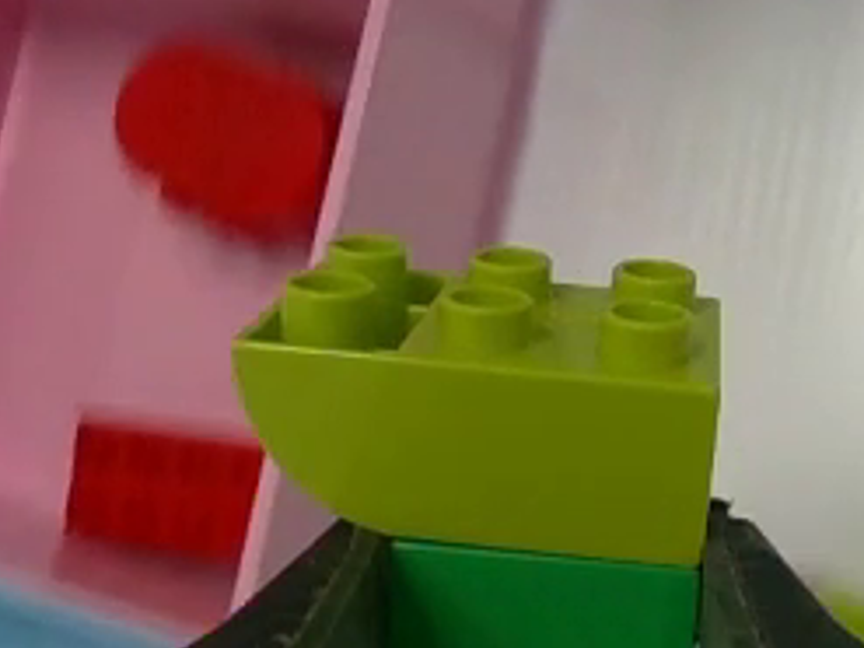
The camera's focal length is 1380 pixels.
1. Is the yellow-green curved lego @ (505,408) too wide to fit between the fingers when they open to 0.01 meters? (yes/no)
yes
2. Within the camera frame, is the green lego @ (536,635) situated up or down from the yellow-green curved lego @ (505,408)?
down
